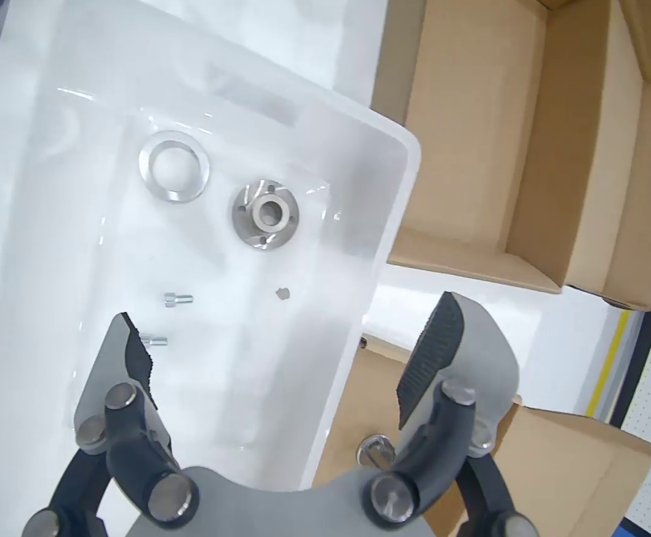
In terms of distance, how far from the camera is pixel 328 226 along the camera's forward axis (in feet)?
0.839

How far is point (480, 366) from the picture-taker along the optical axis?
84 millimetres

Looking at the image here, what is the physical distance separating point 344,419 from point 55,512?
29.3cm

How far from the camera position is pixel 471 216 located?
0.342 meters

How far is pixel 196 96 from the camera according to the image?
191mm

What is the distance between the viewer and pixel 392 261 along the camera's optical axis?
0.230 meters

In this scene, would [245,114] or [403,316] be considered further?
[403,316]

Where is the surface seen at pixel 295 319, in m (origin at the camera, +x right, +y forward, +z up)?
(-0.030, 0.270, -0.049)

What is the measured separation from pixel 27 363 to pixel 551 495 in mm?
531

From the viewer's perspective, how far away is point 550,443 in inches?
12.65

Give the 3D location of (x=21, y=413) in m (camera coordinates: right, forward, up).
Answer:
(-0.219, 0.178, -0.105)

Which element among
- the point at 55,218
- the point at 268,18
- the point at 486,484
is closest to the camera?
the point at 486,484

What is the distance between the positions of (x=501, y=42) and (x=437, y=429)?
0.416 meters

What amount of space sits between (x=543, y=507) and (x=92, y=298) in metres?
0.519

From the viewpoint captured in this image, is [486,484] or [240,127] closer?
[486,484]

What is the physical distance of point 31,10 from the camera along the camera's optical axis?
173mm

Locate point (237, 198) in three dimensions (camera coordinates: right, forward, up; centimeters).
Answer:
(-7.5, 24.4, 5.7)

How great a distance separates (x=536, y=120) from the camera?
333 mm

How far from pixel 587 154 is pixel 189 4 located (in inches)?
14.92

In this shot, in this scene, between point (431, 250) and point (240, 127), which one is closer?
point (240, 127)

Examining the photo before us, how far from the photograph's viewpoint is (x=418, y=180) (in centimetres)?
31.2

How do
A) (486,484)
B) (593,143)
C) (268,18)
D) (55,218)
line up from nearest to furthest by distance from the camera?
(486,484) < (55,218) < (268,18) < (593,143)

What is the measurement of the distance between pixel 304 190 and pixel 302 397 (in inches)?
6.85
